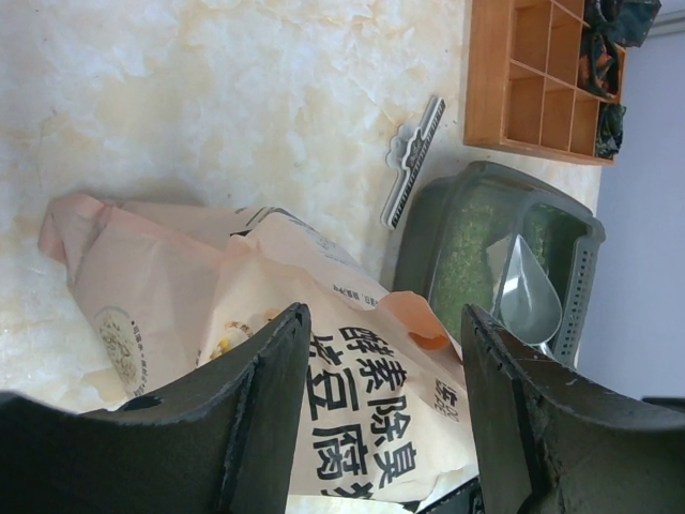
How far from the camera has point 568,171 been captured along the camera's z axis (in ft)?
2.301

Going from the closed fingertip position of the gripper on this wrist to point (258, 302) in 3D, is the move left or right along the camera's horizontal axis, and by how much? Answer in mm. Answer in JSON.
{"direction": "left", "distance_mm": 51}

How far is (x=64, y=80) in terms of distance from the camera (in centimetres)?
27.7

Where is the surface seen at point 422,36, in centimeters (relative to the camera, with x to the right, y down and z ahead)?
(8.0, -22.0, 45.5)

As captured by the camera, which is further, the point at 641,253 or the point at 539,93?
the point at 641,253

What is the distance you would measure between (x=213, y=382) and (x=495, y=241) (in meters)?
0.345

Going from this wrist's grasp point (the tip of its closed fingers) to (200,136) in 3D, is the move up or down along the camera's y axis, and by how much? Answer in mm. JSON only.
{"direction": "up", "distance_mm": 103}

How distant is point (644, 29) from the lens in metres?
0.617

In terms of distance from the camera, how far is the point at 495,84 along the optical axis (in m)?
0.482

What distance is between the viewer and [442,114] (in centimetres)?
48.9

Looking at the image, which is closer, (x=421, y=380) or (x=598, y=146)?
(x=421, y=380)

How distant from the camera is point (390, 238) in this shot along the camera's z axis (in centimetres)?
46.3

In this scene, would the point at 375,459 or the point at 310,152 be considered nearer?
the point at 375,459

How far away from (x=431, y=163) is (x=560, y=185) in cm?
31.7

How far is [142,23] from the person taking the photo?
0.298 m

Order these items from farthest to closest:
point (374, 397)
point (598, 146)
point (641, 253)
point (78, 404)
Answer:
1. point (641, 253)
2. point (598, 146)
3. point (78, 404)
4. point (374, 397)

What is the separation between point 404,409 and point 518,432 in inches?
5.91

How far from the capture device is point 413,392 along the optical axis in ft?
0.746

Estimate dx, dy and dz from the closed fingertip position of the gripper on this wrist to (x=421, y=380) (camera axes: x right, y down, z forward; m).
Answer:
(0.026, 0.043, 0.081)

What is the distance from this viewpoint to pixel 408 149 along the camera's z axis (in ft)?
1.425

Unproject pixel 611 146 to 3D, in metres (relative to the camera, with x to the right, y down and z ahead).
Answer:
(0.402, -0.166, 0.653)

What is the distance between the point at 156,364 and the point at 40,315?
102 mm

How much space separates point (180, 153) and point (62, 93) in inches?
2.83

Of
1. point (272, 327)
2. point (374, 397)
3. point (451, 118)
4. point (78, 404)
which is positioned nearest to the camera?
point (272, 327)

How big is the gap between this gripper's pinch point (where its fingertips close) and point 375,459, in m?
0.115

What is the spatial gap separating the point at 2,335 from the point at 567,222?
1.971 ft

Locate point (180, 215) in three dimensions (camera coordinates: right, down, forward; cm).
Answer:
(-8.7, -2.2, 26.0)
